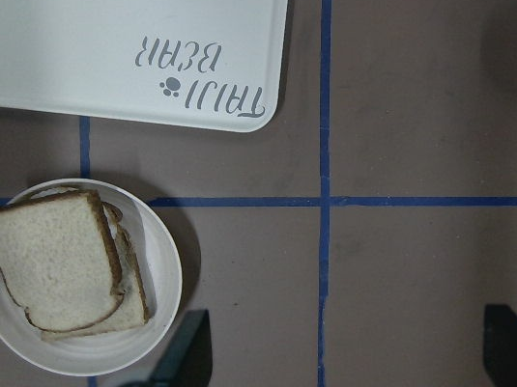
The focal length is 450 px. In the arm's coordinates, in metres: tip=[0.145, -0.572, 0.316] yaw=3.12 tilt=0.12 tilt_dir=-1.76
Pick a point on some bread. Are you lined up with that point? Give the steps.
Bread: pixel (56, 230)
Going straight down, the gripper lands at: (318, 212)
Error right in the image ≈ -0.246 m
Error up in the image ≈ -0.004 m
Image right, in the arm's axes = (cos(yaw), sin(yaw)) = (cos(3.12), sin(3.12)) = (-1.000, 0.022)
Image up, in the arm's axes = (-sin(yaw), cos(yaw)) = (-0.022, -1.000)
Move = error right × image right + error up × image up = -0.246 × (-1.000, 0.022) + (-0.004) × (-0.022, -1.000) = (0.246, -0.001) m
New position = tip + move = (0.145, -0.572) + (0.246, -0.001) = (0.391, -0.573) m
Distance to move = √(0.246² + (-0.001)²) = 0.246 m
Lined up (within 0.02 m)? 0.246 ≥ 0.02, so no
